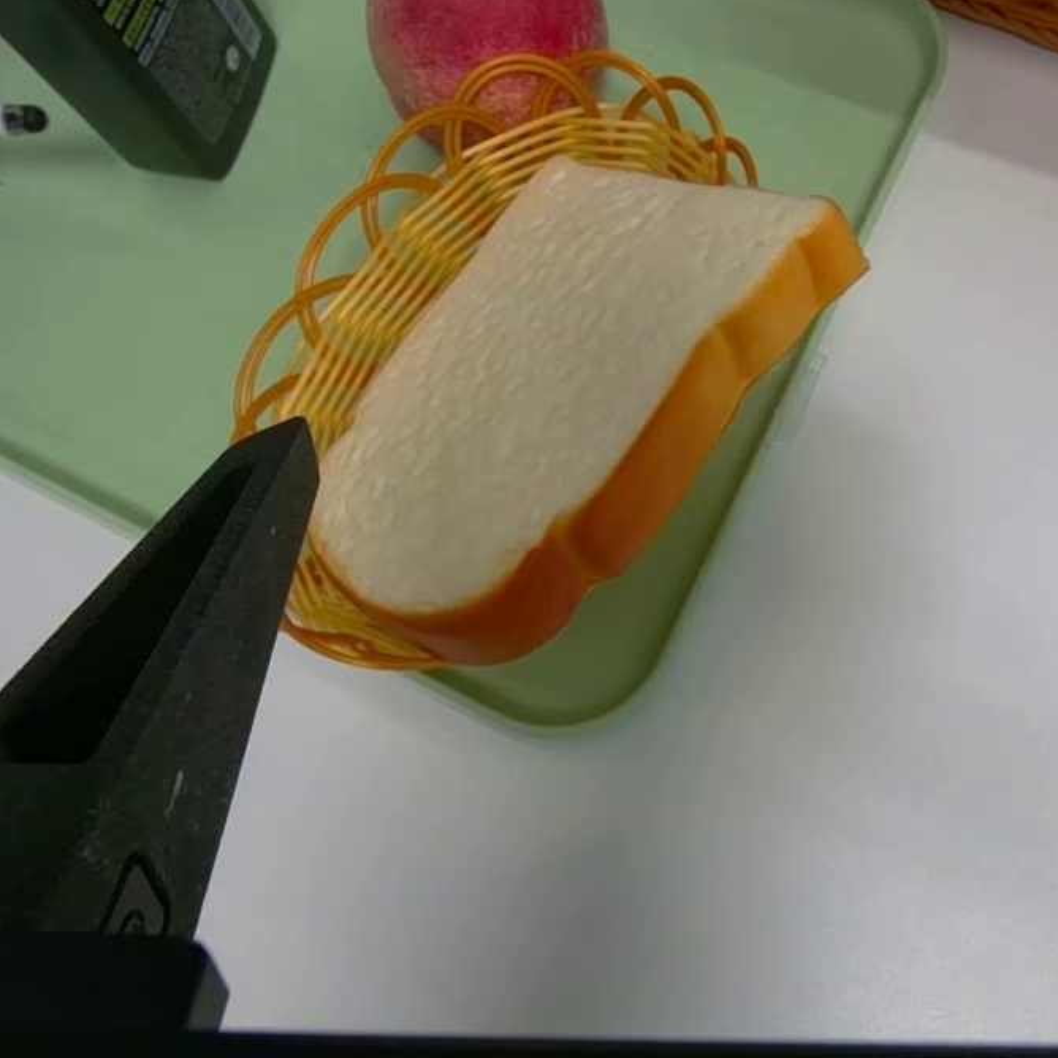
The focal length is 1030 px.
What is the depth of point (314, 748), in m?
0.30
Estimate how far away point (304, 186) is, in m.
0.35
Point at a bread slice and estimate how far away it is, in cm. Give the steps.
Pixel: (645, 284)
Endpoints: (380, 625), (727, 186)
Size in the image = √((727 - 380)² + (625 - 186)²) = 560 px
Real size ≈ 13.1 cm
Depth = focal length × real size / size in the image = 1030 × 13.1 / 560 = 24.1 cm
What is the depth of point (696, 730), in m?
0.29
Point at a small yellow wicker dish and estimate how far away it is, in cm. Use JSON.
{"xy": [349, 311], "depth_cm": 28.6}
